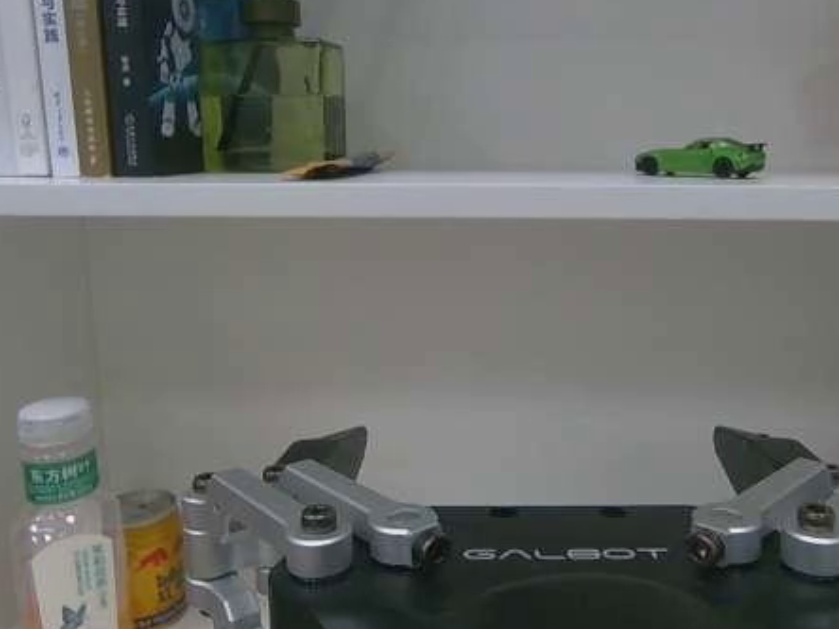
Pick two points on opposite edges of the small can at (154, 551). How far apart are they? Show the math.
True size ~ 10.0 cm
Edges: (148, 492), (162, 623)
Apparent size = sqrt((162 - 148)**2 + (623 - 492)**2) = 132 px
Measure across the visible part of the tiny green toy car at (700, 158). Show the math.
True size ~ 8.0 cm
Edges: (637, 158), (766, 158)
Apparent size = 766 - 637 = 129 px
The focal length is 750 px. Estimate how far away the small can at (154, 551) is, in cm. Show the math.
Distance = focal length * true size / apparent size = 750 * 10.0 / 132 = 56.8 cm
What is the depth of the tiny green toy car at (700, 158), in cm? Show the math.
Distance = focal length * true size / apparent size = 750 * 8.0 / 129 = 46.5 cm
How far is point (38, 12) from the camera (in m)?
0.436
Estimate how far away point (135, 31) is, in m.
0.438
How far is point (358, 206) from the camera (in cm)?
39.8
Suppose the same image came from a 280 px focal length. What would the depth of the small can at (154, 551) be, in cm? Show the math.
Distance = focal length * true size / apparent size = 280 * 10.0 / 132 = 21.2 cm
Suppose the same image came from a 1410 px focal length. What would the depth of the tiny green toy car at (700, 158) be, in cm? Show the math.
Distance = focal length * true size / apparent size = 1410 * 8.0 / 129 = 87.4 cm
